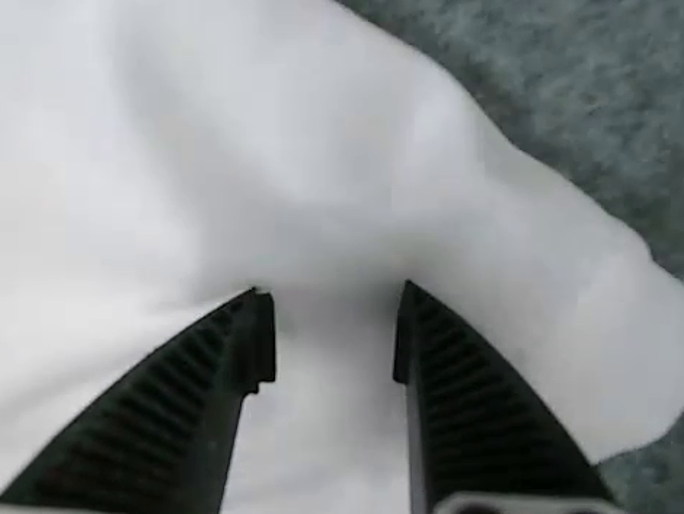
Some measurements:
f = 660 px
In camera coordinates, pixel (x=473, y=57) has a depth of 10.9 centimetres.
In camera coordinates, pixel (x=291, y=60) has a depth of 10.9 centimetres.
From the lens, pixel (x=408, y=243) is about 12.4 centimetres away.
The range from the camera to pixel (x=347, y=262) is 12.8 centimetres.
